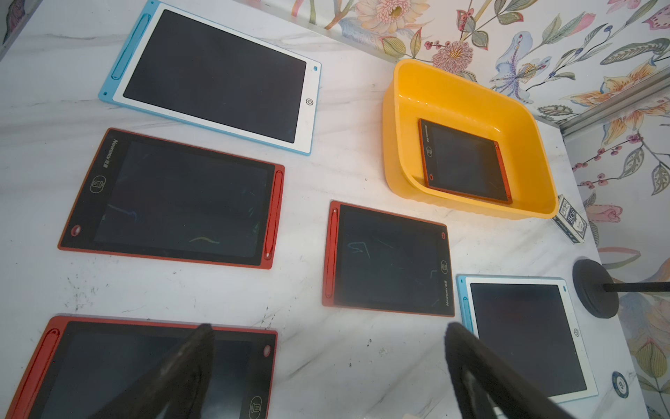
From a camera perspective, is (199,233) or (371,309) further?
(371,309)

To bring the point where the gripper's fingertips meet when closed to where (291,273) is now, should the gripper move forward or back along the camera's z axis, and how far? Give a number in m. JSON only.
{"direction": "forward", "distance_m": 0.221}

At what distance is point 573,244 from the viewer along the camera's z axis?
0.531 metres

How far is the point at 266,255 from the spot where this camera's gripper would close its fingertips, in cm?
23.2

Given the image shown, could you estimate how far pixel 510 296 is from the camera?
0.422 m

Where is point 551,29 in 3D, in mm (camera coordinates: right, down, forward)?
(450, -335, 480)

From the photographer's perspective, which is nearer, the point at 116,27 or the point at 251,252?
the point at 251,252

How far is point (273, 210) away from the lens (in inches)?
12.99

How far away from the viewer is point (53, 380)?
0.719ft

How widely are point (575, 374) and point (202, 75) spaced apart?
0.787 m

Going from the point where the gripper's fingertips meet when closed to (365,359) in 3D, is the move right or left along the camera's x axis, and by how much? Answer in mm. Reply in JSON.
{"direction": "right", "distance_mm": 45}

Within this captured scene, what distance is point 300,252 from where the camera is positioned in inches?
12.91

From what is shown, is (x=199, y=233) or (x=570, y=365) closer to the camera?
(x=199, y=233)

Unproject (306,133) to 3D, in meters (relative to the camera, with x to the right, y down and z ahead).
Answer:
(-0.042, -0.108, 0.383)

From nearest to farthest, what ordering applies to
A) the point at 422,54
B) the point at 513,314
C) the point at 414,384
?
the point at 414,384
the point at 513,314
the point at 422,54

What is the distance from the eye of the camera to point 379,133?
0.442 m

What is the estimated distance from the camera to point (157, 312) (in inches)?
10.21

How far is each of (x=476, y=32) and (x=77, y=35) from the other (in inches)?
26.96

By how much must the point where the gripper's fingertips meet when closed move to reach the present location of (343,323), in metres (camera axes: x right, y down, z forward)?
(0.016, 0.101, 0.224)

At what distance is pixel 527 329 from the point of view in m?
0.413

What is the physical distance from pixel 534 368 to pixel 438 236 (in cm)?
25.8

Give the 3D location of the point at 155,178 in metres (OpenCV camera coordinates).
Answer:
(-0.221, -0.030, 0.294)

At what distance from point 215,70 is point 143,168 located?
0.178 meters

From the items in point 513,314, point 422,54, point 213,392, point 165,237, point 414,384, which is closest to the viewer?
point 213,392

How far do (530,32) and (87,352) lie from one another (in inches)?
33.28

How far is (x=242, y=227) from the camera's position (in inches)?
12.22

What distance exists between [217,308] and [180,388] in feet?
0.752
